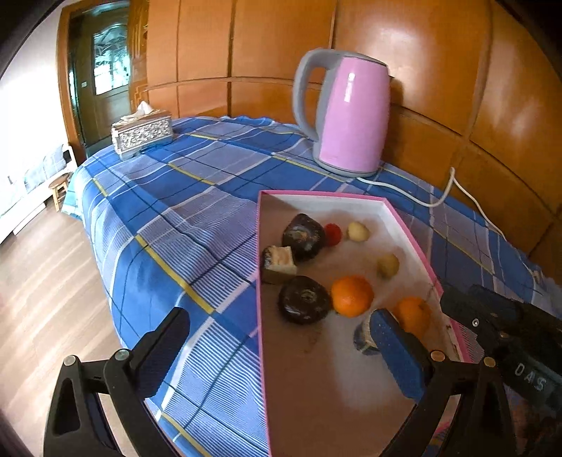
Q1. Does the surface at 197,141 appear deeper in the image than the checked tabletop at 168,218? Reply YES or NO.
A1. YES

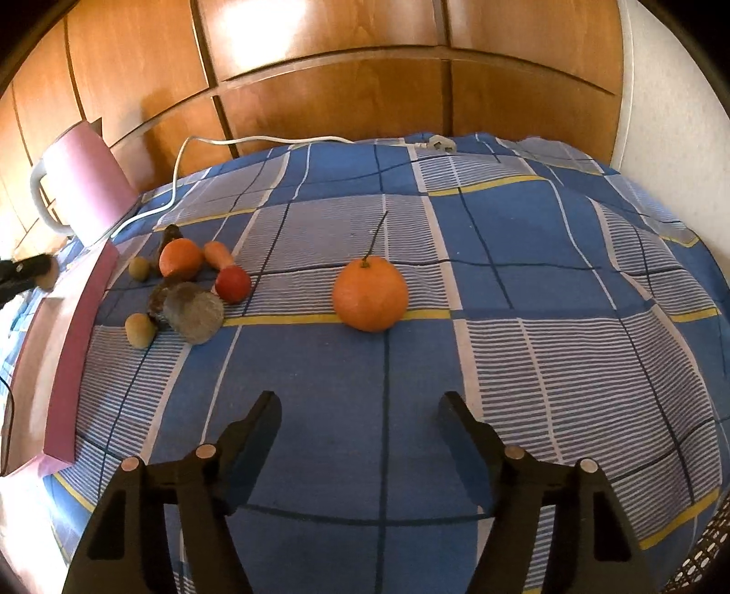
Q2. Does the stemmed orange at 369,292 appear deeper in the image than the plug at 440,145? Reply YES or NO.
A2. NO

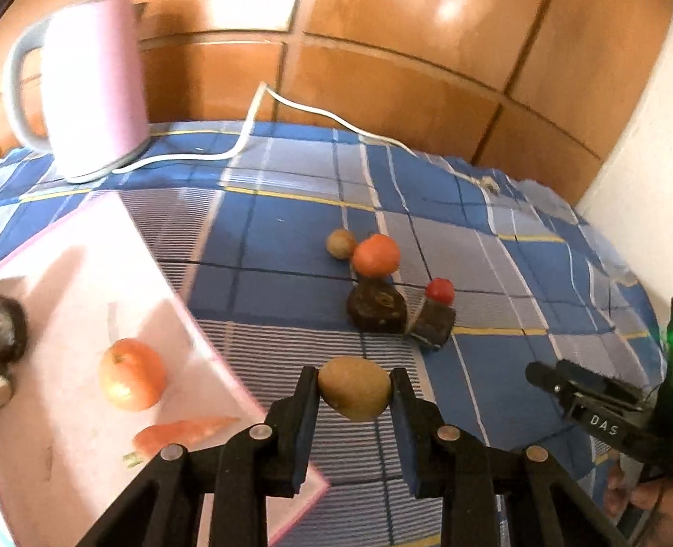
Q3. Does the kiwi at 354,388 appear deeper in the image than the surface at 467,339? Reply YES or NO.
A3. NO

